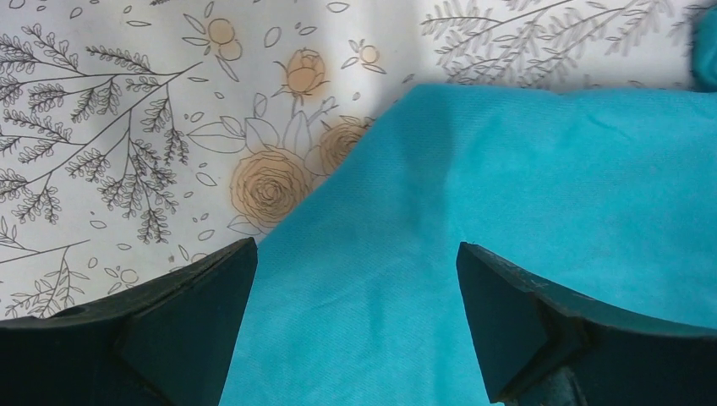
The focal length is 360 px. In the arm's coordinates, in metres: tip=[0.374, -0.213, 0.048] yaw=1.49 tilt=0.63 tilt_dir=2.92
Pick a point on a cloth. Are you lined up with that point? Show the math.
Cloth: pixel (566, 179)
Where the gripper would land if lowered straight down: (349, 229)
Gap right in the picture ≈ 0.109 m
Gap up in the picture ≈ 0.024 m
Picture right, in the arm's axes = (cos(yaw), sin(yaw)) = (cos(1.49), sin(1.49)) = (0.081, 0.997)
Picture up, in the arm's axes = (-sin(yaw), cos(yaw)) = (-0.997, 0.081)
Move = gap right × picture right + gap up × picture up = 0.109 × (0.081, 0.997) + 0.024 × (-0.997, 0.081) = (-0.015, 0.111) m
New position = tip + move = (0.374, -0.213) + (-0.015, 0.111) = (0.359, -0.102) m
Distance to move = √((-0.015)² + 0.111²) = 0.112 m
Lined up (within 0.02 m)? 0.112 ≥ 0.02, so no
